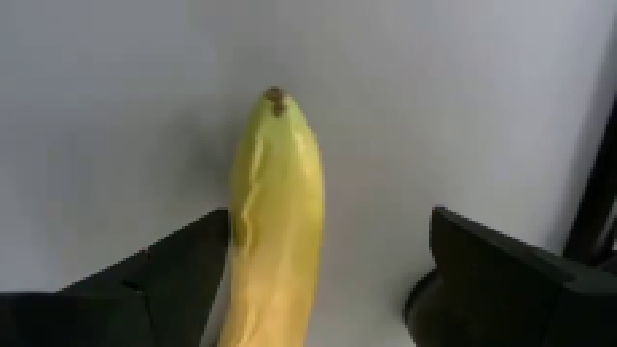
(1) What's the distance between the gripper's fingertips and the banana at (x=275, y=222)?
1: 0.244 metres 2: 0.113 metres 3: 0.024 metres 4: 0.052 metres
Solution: 3
